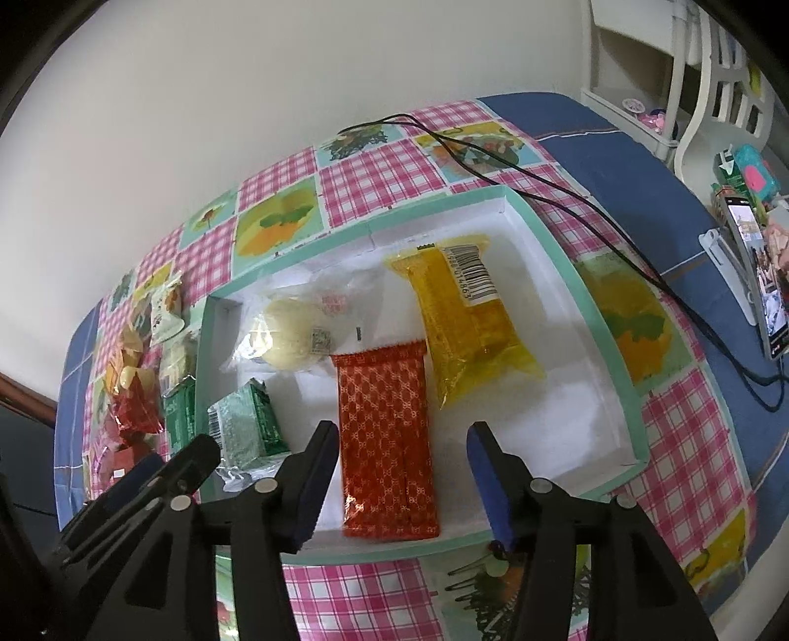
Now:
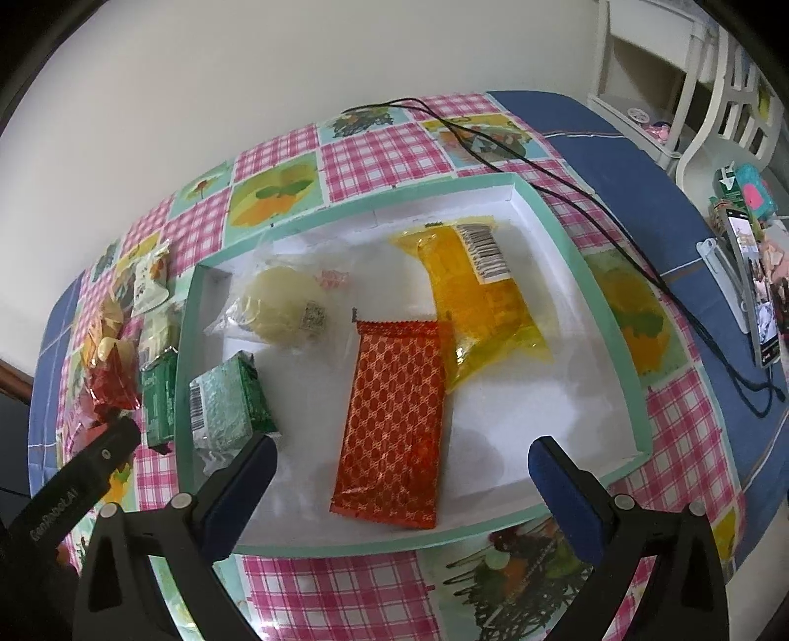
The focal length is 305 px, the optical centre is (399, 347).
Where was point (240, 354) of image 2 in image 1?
[252, 381]
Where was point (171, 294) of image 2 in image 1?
[187, 323]
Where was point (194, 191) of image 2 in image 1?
[201, 221]
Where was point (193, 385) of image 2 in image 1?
[210, 411]
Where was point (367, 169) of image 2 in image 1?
[364, 192]
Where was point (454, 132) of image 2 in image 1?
[446, 146]
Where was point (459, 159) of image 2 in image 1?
[452, 173]
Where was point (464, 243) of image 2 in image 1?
[451, 267]
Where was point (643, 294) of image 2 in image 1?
[643, 296]
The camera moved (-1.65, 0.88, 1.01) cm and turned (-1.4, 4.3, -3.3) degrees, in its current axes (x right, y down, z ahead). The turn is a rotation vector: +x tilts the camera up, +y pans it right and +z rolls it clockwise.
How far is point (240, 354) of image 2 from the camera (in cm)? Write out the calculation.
Match in image 1: (252, 381)
Lens distortion: too large to triangulate
Estimated depth ≈ 18.5 cm
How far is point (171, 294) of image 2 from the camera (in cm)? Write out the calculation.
Match in image 1: (187, 323)
Lens distortion: too large to triangulate
Estimated depth ≈ 25.8 cm
